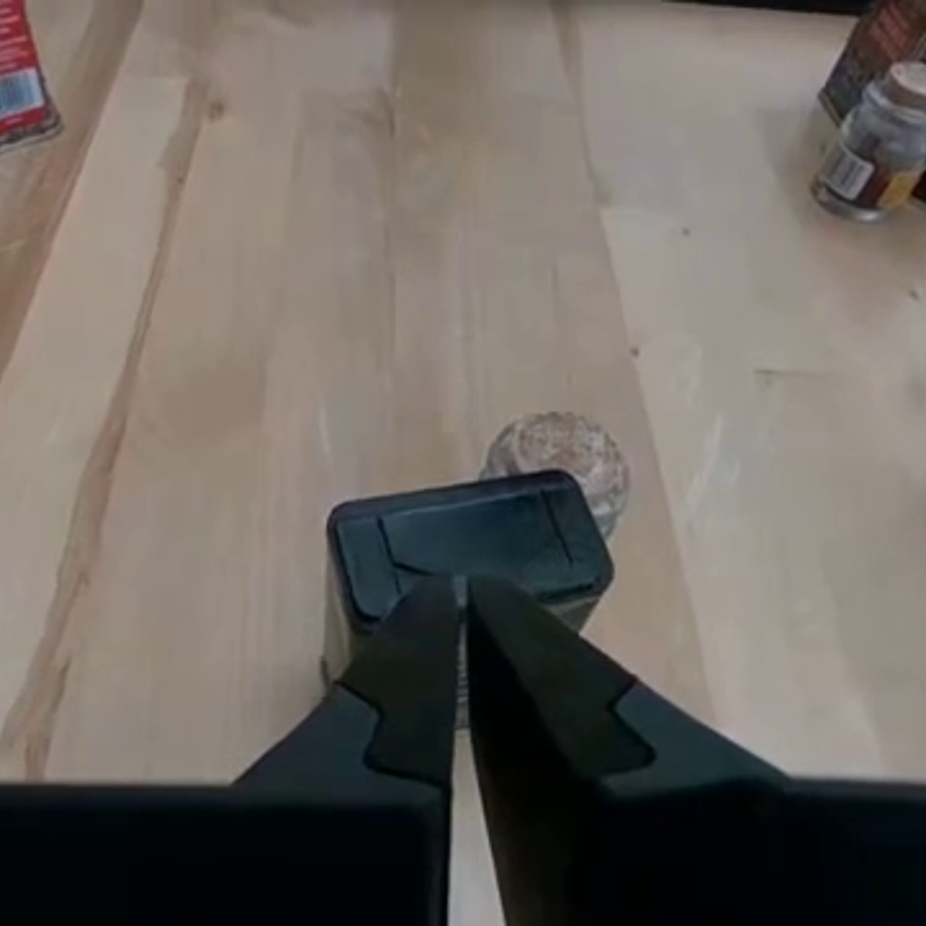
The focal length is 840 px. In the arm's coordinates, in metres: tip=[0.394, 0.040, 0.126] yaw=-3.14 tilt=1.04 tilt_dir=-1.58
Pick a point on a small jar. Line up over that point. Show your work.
Small jar: at (878, 155)
Going straight down, the gripper lands at: (410, 863)
Error right in the picture ≈ 0.213 m
Error up in the picture ≈ 0.288 m
Picture right, in the arm's axes = (cos(yaw), sin(yaw)) = (cos(-3.14), sin(-3.14)) = (-1.000, -0.002)
Picture up, in the arm's axes = (-sin(yaw), cos(yaw)) = (0.002, -1.000)
Move = error right × picture right + error up × picture up = 0.213 × (-1.000, -0.002) + 0.288 × (0.002, -1.000) = (-0.212, -0.288) m
Target = tip + move = (0.394, 0.040) + (-0.212, -0.288) = (0.182, -0.248) m
Length of the move = √((-0.212)² + (-0.288)²) = 0.358 m
Lined up before the move (within 0.02 m)? 0.358 ≥ 0.02, so no
